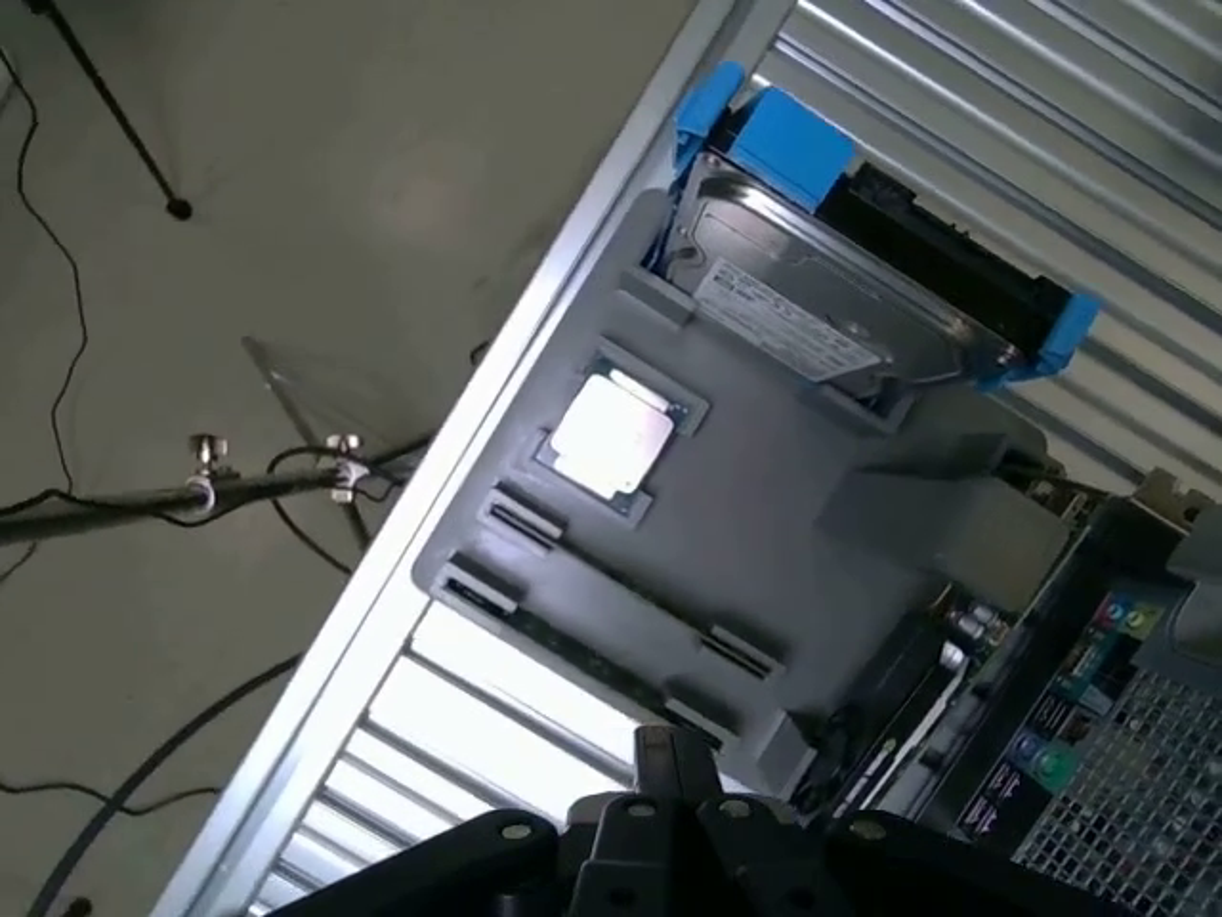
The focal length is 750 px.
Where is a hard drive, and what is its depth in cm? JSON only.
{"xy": [802, 316], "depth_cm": 24.1}
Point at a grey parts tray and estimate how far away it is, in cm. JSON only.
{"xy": [860, 449], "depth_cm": 33.5}
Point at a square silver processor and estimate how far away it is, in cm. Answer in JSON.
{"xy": [611, 430], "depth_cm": 32.0}
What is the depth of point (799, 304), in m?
0.23
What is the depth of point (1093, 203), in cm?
34.4
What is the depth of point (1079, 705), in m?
0.30
